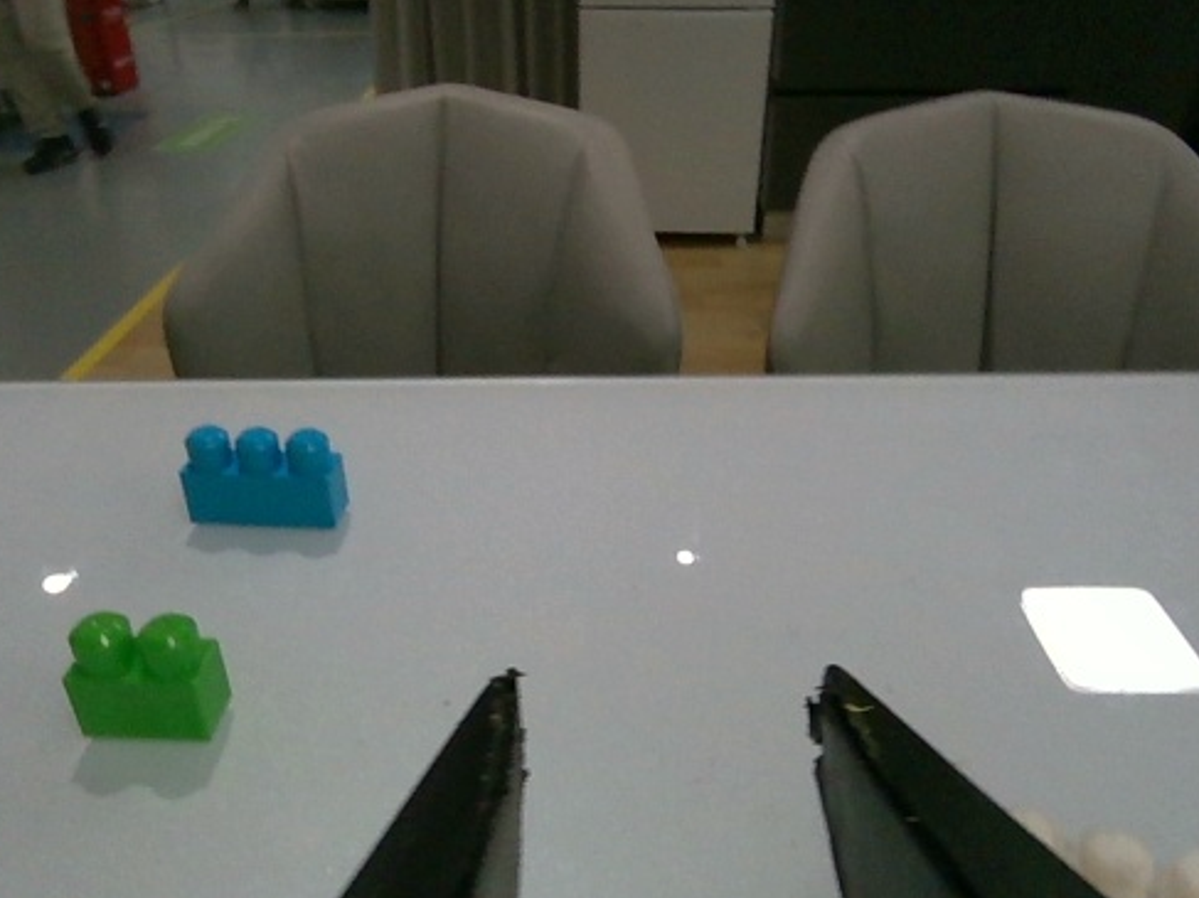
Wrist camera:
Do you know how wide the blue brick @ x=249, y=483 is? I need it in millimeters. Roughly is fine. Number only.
62
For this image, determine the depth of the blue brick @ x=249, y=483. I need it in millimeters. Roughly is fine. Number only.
604
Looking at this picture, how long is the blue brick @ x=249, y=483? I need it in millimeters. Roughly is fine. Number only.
100
